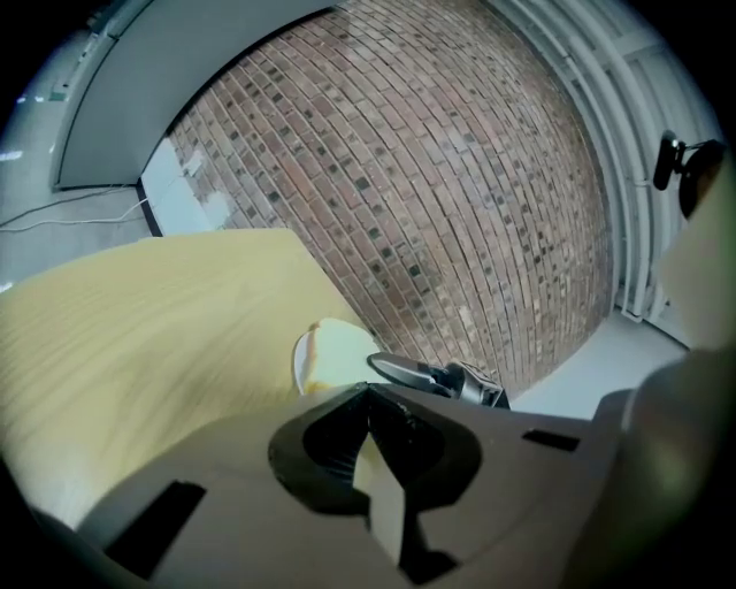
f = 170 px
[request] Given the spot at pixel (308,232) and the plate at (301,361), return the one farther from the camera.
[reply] the spot at pixel (308,232)
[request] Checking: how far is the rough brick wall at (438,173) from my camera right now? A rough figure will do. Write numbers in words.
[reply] fifty-six centimetres
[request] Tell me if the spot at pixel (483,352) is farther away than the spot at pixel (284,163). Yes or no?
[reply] yes
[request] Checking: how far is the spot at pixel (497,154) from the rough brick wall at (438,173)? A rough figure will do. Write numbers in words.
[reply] thirty-one centimetres
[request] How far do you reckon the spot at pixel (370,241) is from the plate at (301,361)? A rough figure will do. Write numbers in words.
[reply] fifty-four centimetres
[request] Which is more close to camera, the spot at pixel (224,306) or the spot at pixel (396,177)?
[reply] the spot at pixel (224,306)
